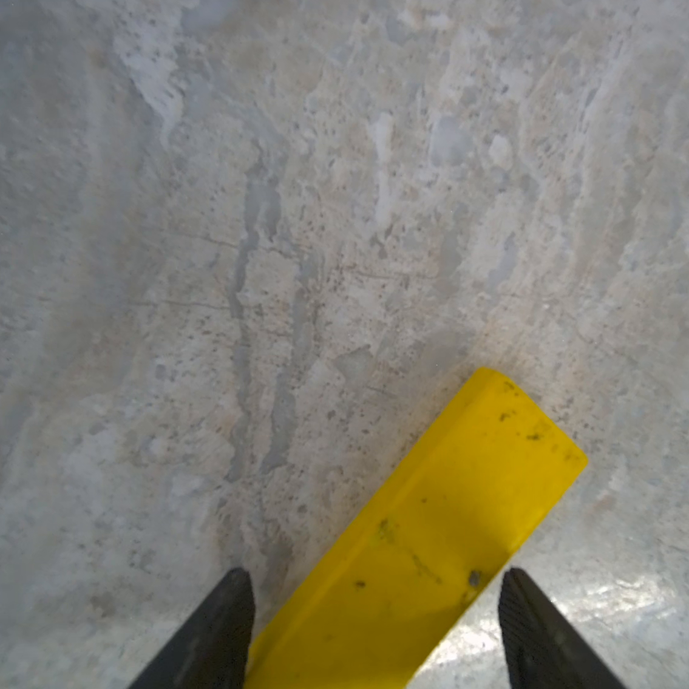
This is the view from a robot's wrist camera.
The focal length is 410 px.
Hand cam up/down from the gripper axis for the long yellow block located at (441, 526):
up
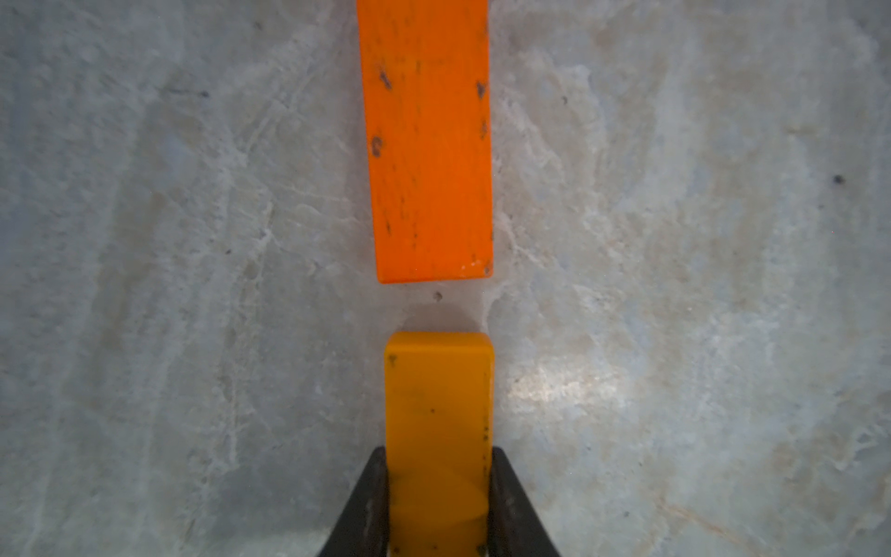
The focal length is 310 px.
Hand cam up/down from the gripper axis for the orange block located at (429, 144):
up
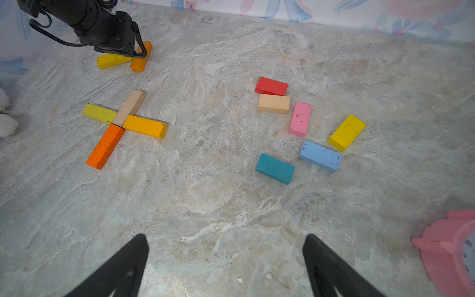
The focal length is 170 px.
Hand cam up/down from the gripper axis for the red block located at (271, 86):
up
